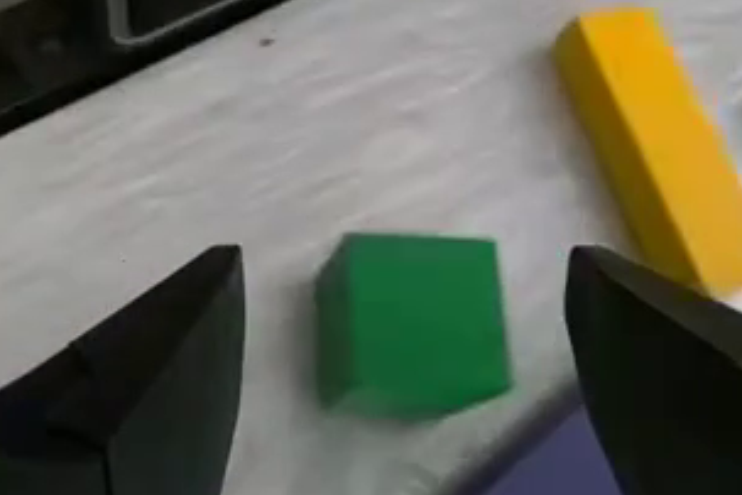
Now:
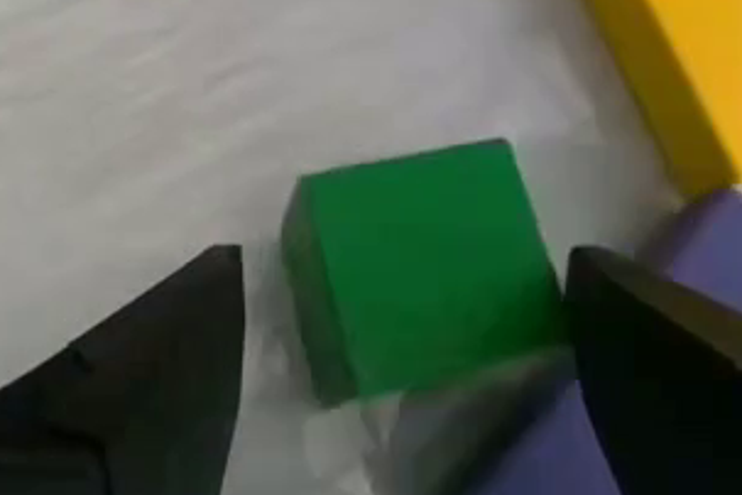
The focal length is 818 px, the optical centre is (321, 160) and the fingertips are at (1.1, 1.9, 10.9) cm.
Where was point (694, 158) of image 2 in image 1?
[668, 265]
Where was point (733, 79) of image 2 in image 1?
[698, 206]
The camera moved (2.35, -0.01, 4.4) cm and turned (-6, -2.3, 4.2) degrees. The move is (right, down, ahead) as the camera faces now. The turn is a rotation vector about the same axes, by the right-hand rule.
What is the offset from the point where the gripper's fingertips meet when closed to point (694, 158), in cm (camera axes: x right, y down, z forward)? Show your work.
Same point in image 1: (668, 265)
Lens distortion: small
Corrected for the turn = (668, 265) rotated by (6, 2.3, -4.2) degrees = (709, 153)
Disparity in x = 709 - 694 = 15 px
Pixels from centre = 709 - 321 = 388 px
Depth = (focal length * move right - pixels from centre * move ahead) / disparity = (818 * 2.35 - 388 * 4.4) / 15 = (1922.3 - 1707.2) / 15 = 215.1 / 15 = 14.3 cm
Right of the camera = (x - centre x) * depth / focal length = (694 - 321) * 14.3 / 818 = 6.5 cm
Down from the camera = (y - centre y) * depth / focal length = (158 - 160) * 14.3 / 818 = 0.0 cm
Offset = (right, down, depth) - fingertips = (6.5, 0.0, 14.3) - (1.1, 1.9, 10.9) = (5.4, -1.9, 3.4) cm
If I closed now, would that point be between the fingertips? no
